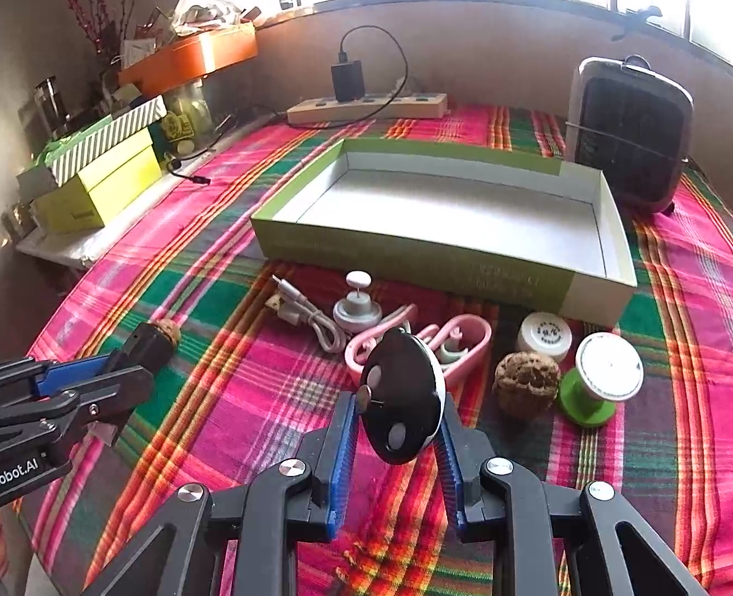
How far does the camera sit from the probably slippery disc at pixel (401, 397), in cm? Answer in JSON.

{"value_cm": 9.8}

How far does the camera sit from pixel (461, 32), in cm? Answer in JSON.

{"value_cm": 41.0}

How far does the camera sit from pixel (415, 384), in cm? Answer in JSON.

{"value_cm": 9.7}

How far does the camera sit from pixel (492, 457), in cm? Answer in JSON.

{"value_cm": 7.8}

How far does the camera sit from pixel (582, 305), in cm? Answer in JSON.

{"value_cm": 15.7}

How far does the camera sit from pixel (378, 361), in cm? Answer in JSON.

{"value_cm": 11.1}

